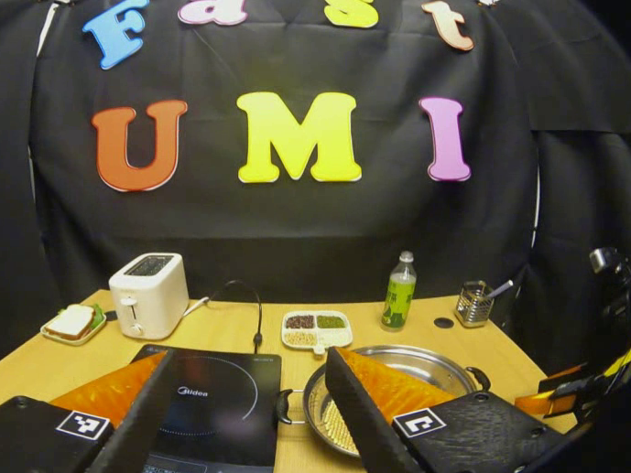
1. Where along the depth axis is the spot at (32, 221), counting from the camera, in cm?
Approx. 60.8 cm.
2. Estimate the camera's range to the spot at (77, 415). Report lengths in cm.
Approx. 5.4 cm.
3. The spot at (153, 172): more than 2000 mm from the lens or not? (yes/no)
No.
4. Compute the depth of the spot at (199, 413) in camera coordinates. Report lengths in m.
Approx. 0.306 m.
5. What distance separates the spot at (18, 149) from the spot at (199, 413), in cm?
Approx. 100.2 cm.
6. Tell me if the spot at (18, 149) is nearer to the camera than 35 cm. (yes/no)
No.
